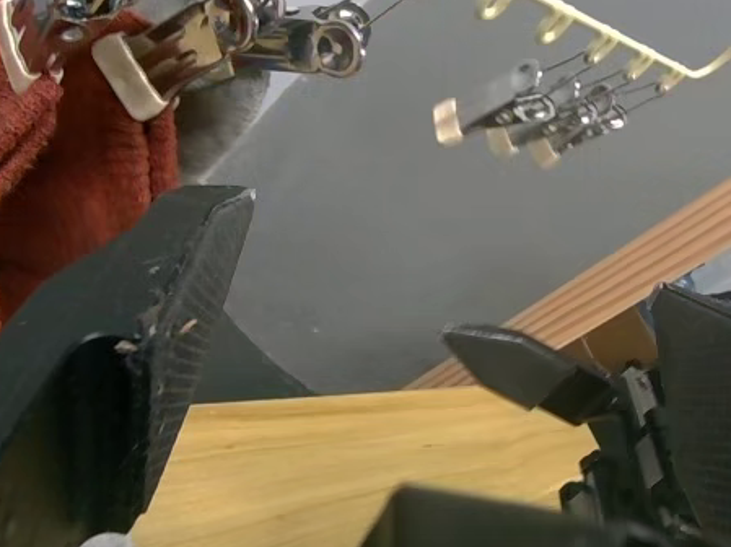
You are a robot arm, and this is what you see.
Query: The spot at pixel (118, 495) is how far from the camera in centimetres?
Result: 7 cm
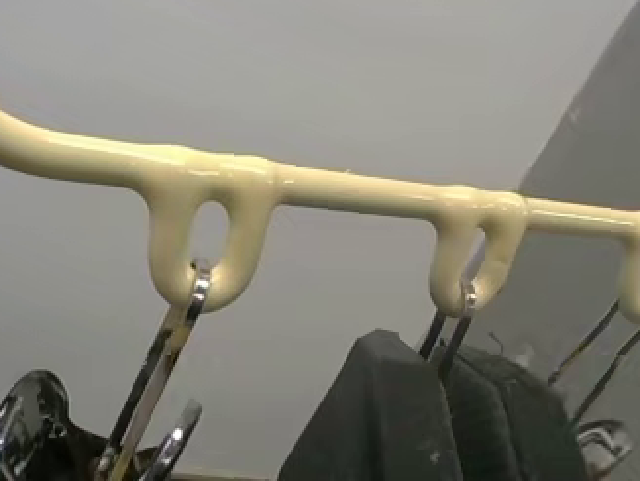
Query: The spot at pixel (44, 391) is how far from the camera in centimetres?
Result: 15 cm
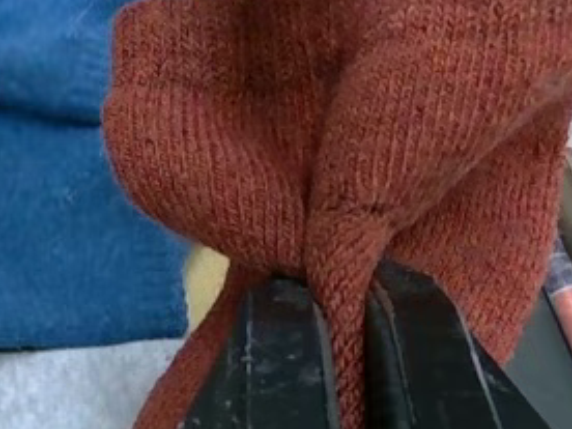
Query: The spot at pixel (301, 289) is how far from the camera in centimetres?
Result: 9 cm
